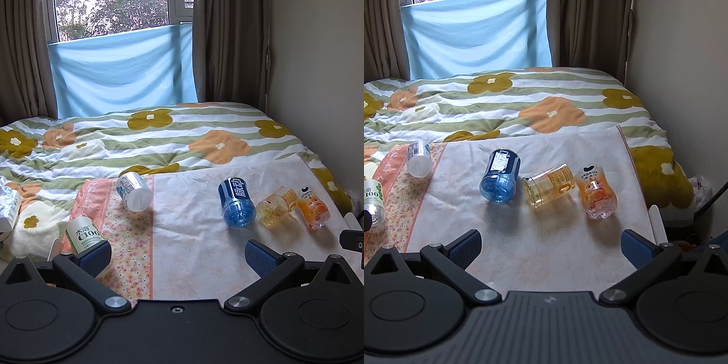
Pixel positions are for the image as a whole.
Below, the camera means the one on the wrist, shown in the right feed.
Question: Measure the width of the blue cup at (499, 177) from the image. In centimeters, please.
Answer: 5.8 centimetres

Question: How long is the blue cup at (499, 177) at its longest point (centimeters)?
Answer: 10.4 centimetres

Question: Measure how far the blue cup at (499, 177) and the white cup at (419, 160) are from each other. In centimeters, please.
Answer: 20.9 centimetres

